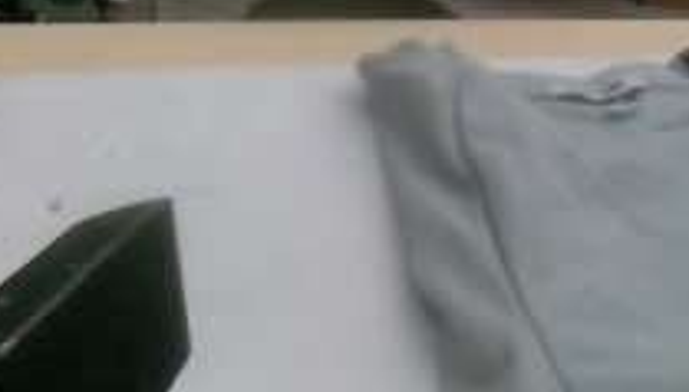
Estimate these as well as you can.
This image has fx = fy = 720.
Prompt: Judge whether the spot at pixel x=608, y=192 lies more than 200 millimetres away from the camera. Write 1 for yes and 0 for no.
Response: 1

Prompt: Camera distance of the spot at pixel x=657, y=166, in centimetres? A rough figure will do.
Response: 29 centimetres

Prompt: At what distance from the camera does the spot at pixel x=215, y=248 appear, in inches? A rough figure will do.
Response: 9 inches

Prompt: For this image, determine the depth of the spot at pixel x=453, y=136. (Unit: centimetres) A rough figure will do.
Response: 25 centimetres

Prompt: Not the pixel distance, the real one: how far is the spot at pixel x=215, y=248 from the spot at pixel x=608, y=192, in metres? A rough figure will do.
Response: 0.15 metres

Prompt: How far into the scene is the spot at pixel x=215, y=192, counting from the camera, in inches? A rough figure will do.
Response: 10 inches

